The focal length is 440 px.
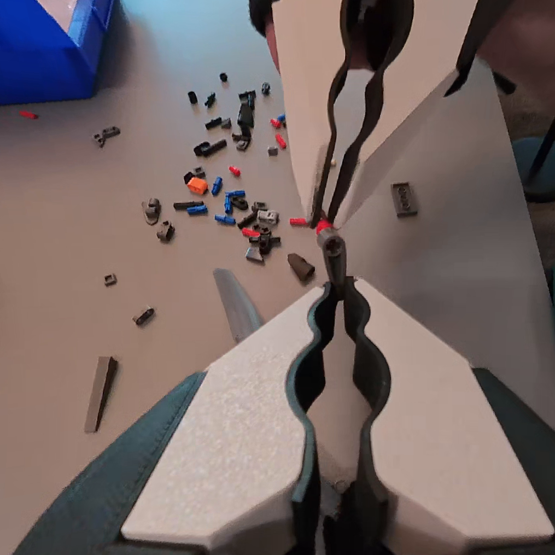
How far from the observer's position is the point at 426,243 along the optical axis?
1.084ft

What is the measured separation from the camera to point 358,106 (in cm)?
42.2

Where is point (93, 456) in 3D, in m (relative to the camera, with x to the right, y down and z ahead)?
(-0.112, 0.114, 0.283)

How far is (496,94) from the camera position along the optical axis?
408mm

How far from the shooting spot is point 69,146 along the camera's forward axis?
44.2cm

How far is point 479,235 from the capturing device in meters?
0.327

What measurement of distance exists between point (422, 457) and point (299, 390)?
3.2cm

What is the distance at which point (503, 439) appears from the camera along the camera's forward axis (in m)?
0.070

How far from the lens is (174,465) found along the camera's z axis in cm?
7.4

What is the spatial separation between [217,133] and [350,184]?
0.306m

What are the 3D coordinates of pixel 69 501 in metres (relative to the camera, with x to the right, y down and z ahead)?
(-0.032, 0.035, 0.070)

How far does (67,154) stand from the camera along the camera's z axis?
1.434ft

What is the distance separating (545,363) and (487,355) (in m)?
0.038

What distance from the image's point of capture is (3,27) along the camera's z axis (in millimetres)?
412

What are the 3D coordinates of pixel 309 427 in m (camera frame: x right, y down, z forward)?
(0.006, 0.028, 0.078)
